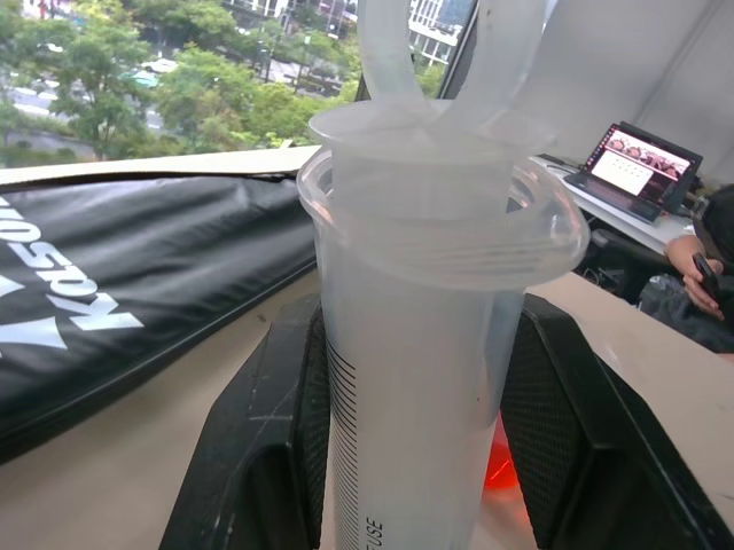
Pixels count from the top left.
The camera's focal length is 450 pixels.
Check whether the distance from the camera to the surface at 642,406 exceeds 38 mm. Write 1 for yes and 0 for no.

1

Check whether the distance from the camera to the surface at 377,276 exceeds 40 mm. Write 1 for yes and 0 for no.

1

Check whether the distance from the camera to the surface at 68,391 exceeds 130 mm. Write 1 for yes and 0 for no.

1

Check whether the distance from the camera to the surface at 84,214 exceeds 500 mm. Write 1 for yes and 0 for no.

0

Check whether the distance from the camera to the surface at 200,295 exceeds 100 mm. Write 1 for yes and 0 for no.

1

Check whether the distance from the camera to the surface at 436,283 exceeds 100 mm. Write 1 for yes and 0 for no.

0

